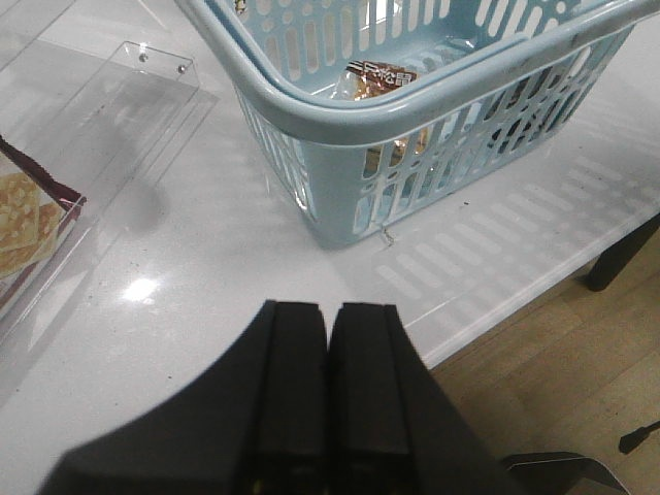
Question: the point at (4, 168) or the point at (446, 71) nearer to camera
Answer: the point at (446, 71)

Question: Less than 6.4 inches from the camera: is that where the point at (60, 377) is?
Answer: no

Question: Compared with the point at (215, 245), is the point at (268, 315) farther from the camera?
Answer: no

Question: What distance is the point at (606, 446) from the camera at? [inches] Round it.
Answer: 42 inches

